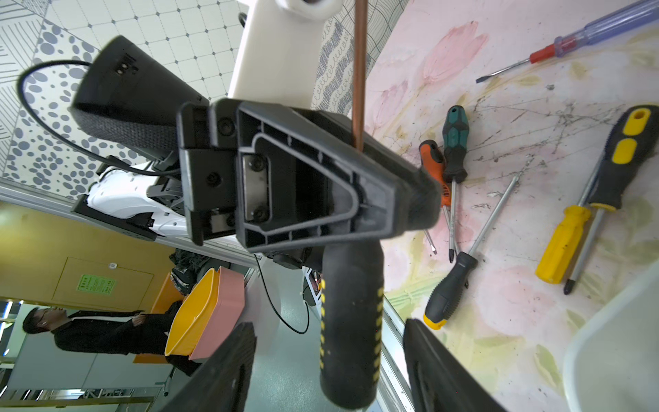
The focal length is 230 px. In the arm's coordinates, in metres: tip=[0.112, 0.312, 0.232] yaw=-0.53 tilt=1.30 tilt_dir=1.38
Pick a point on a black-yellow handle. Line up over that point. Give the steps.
Black-yellow handle: at (351, 320)
Where the gripper would land: (327, 332)
Error right in the picture: about 0.015 m
Error up in the picture: about 0.002 m
Picture right, in the arm's axes = (cos(yaw), sin(yaw)) = (cos(-0.53), sin(-0.53)) = (0.863, -0.506)
Picture up, in the arm's axes = (-sin(yaw), cos(yaw)) = (0.506, 0.863)
Move = error right * picture right + error up * picture up = 0.015 * (0.863, -0.506) + 0.002 * (0.506, 0.863) = (0.014, -0.006) m
Target = tip + move = (0.112, 0.312) + (0.014, -0.006) = (0.126, 0.306) m
Length of the move = sqrt(0.014^2 + (-0.006)^2) = 0.015 m
Already lined up (within 0.02 m)? 0.015 < 0.02, so yes
